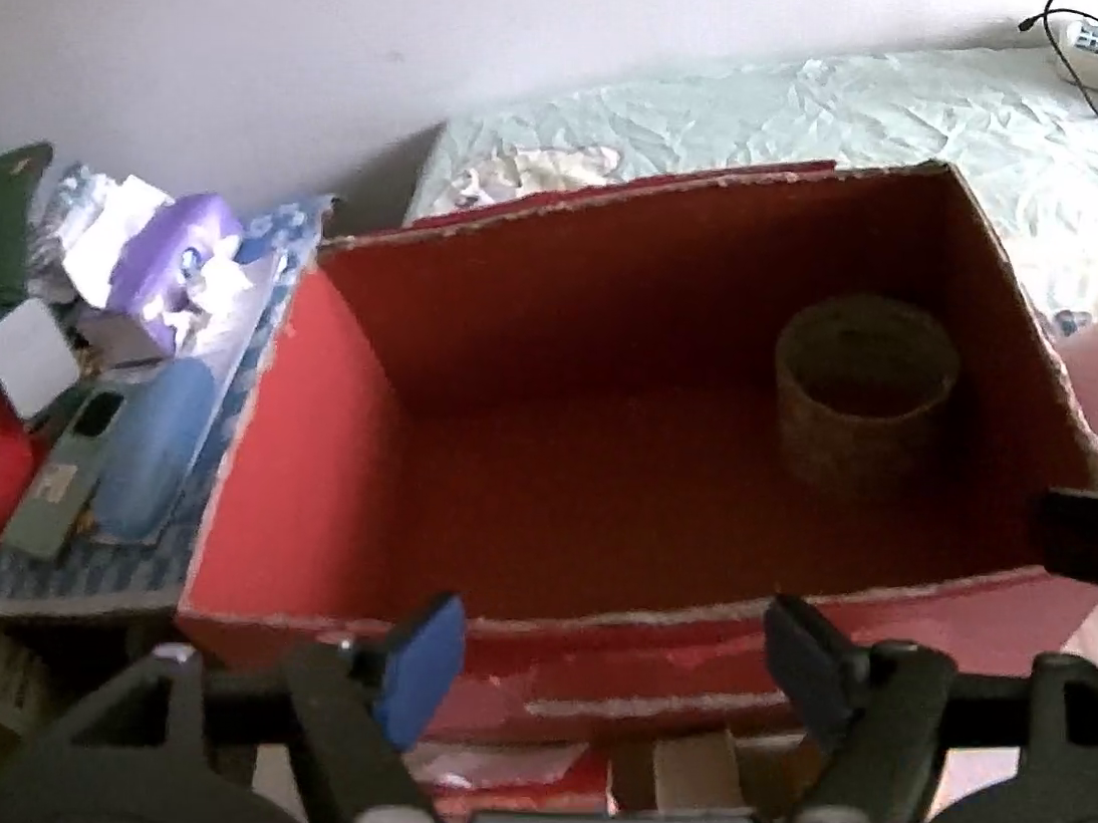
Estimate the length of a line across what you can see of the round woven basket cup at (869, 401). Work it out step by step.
Physical span: about 8.6 cm
Edge pixels: (863, 295), (875, 494)
Apparent span = sqrt((875 - 863)^2 + (494 - 295)^2) = 199 px
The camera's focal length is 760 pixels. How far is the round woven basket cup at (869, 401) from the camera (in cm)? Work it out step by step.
Depth = focal length * physical span / apparent span = 760 * 8.6 / 199 = 32.8 cm
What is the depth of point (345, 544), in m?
0.314
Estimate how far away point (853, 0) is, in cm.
51.4
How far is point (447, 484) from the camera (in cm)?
37.1
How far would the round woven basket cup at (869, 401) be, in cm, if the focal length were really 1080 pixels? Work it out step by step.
Depth = focal length * physical span / apparent span = 1080 * 8.6 / 199 = 46.7 cm
